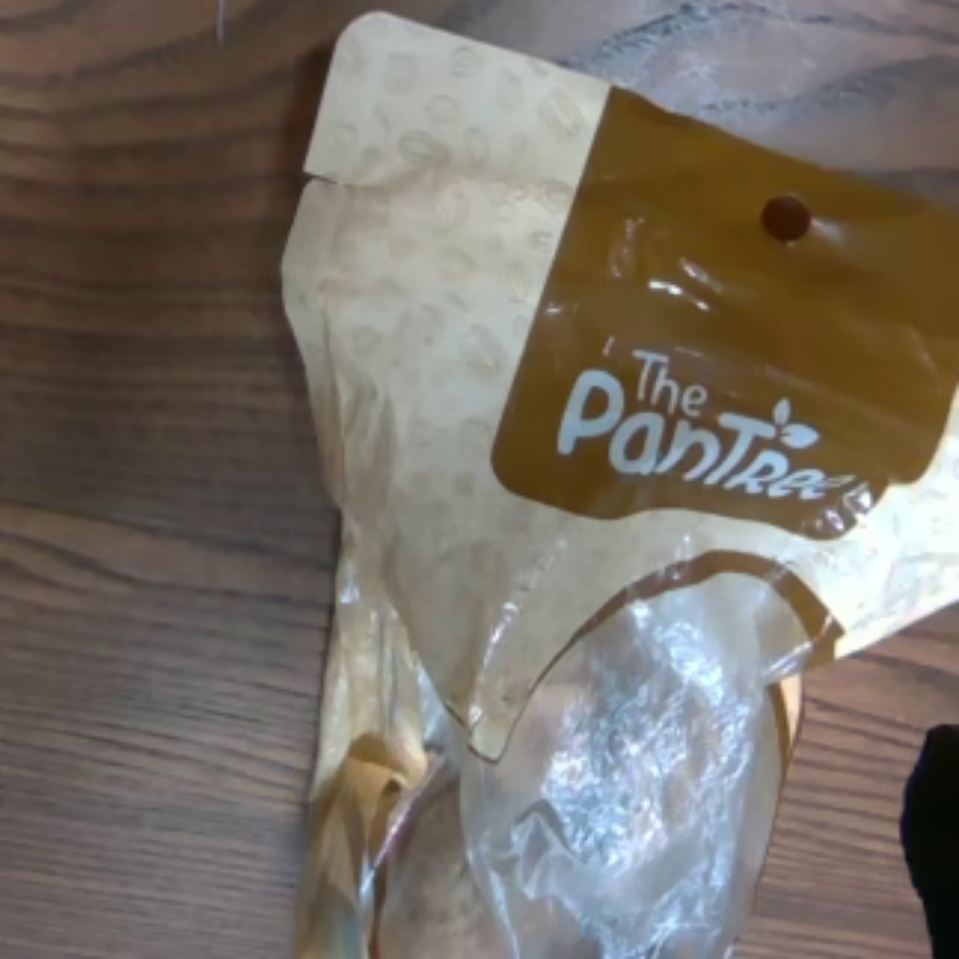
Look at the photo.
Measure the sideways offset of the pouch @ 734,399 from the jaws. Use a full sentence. Measured left/right from the fingertips, the pouch @ 734,399 sits 46 millimeters right.
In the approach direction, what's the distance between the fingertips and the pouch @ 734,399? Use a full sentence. Only counting the approach direction, the pouch @ 734,399 is forward of the fingertip plane by 64 millimeters.
